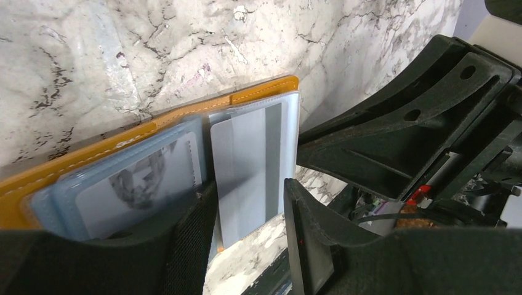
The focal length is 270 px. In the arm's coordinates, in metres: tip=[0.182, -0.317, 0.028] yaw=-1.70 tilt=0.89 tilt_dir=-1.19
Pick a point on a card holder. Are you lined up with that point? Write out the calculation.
Card holder: pixel (20, 185)
Spot straight below the gripper: (242, 179)
Gap right in the picture: about -0.088 m
Gap up in the picture: about 0.038 m (as if seen from straight overhead; perspective puts the point's pixel below the landing spot)
Picture right, in the arm's axes = (cos(yaw), sin(yaw)) = (cos(-1.70), sin(-1.70)) = (-0.129, -0.992)
Picture up, in the arm's axes = (-sin(yaw), cos(yaw)) = (0.992, -0.129)
Move = gap right * picture right + gap up * picture up = -0.088 * (-0.129, -0.992) + 0.038 * (0.992, -0.129) = (0.049, 0.082) m
Target = tip + move = (0.182, -0.317) + (0.049, 0.082) = (0.231, -0.235) m
Length of the move = sqrt(0.049^2 + 0.082^2) = 0.096 m
Lined up (within 0.02 m)? 0.096 >= 0.02, so no
